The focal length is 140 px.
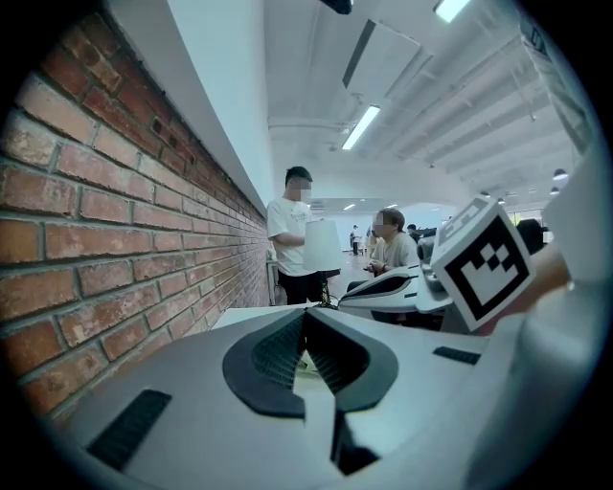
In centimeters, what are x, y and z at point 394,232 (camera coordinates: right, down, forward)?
(71.3, -8.4, 106.9)

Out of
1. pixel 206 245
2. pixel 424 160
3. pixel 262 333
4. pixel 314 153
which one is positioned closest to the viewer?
pixel 262 333

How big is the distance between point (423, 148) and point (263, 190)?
13.975 ft

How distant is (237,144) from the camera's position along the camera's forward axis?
0.47 metres

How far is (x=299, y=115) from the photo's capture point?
1.92m

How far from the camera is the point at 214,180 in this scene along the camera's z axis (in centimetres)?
55.2

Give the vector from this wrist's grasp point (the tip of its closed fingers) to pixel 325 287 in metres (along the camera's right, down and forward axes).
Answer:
(0.062, 0.118, 0.419)

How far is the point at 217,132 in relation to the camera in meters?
0.34

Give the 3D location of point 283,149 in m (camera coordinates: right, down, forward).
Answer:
(-0.502, -1.980, 2.747)

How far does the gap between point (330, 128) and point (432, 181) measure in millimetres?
4092

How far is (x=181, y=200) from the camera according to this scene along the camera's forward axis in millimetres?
345

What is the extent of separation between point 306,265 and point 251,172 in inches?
25.04

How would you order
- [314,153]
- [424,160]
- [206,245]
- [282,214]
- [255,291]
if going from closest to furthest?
1. [206,245]
2. [282,214]
3. [255,291]
4. [314,153]
5. [424,160]

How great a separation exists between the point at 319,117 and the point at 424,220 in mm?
4902

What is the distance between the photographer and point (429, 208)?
13.981 ft

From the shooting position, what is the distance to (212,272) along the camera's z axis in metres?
0.52

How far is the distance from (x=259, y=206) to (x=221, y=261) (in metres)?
0.82

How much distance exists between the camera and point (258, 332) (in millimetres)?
67

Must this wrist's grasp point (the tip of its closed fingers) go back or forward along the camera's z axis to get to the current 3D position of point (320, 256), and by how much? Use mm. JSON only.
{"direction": "forward", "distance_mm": 370}

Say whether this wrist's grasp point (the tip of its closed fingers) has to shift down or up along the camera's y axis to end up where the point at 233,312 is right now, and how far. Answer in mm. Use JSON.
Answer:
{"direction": "down", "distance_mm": 265}

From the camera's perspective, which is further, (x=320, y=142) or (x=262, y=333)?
(x=320, y=142)

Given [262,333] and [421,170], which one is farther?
[421,170]

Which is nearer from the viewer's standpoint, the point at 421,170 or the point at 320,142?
the point at 320,142

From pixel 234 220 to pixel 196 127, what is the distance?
0.58 metres

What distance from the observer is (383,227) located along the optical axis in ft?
3.60

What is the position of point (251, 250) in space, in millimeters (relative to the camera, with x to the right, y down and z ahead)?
(-493, 71, 1241)

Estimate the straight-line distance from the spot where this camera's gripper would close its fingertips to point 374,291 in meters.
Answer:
0.10
